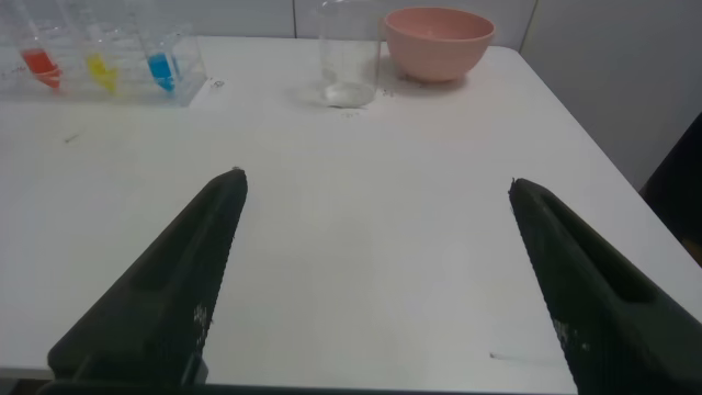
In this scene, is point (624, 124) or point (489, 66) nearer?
point (489, 66)

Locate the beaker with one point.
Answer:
(351, 60)

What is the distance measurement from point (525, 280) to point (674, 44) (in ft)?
2.128

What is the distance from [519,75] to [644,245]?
33.5cm

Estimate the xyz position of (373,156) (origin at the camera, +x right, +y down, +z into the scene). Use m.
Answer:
(0.026, -0.047, 0.376)

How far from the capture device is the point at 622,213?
12.73 inches

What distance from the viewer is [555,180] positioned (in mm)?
355

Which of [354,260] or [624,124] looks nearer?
[354,260]

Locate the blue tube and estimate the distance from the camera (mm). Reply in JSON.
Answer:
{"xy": [161, 69], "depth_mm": 421}

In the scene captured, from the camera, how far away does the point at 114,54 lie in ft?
1.371

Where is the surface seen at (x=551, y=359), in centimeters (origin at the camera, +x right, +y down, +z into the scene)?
(12.7, 9.9, 22.2)

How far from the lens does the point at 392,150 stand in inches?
15.11

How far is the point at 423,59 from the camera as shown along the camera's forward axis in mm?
455

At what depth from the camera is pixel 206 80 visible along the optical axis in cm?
50.1

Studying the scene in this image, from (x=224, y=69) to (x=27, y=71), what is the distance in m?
0.279

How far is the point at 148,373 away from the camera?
0.212 ft

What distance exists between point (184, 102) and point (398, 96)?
0.274 meters

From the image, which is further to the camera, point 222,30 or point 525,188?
point 222,30

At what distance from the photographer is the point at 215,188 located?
0.106 m
